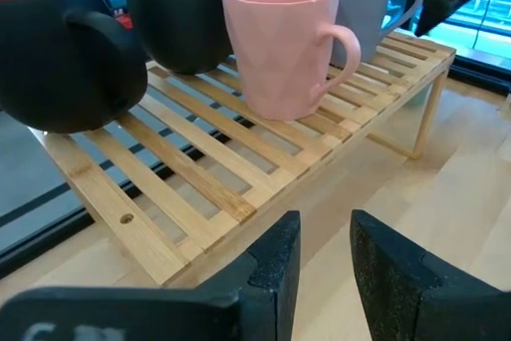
fingertip aim correction toward the pink mug @ x=283, y=29: Left 1.8 centimeters; up 6.8 centimeters
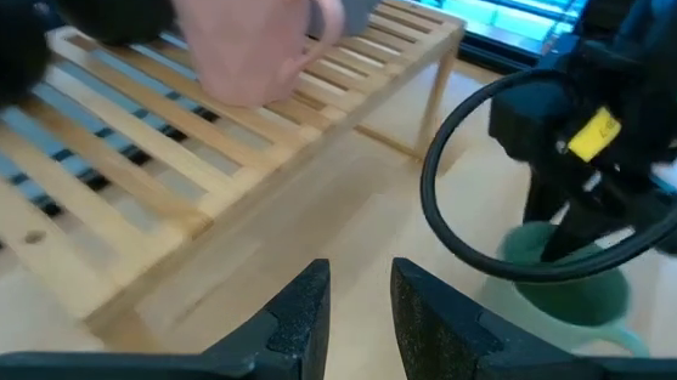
fingertip aim correction toward the pink mug @ x=243, y=18: Left 5.5 centimeters; up 7.9 centimeters
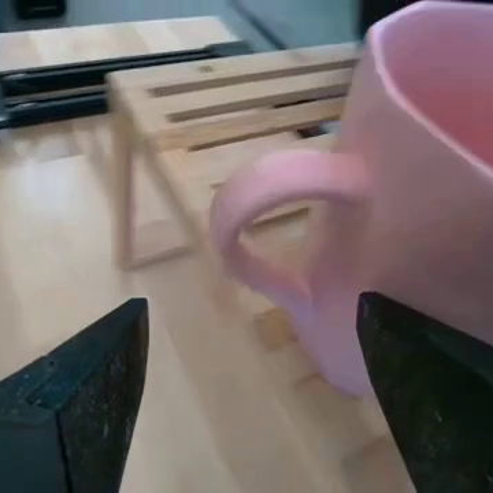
fingertip aim correction toward the pink mug @ x=478, y=184: Right 3.3 centimeters; up 4.0 centimeters
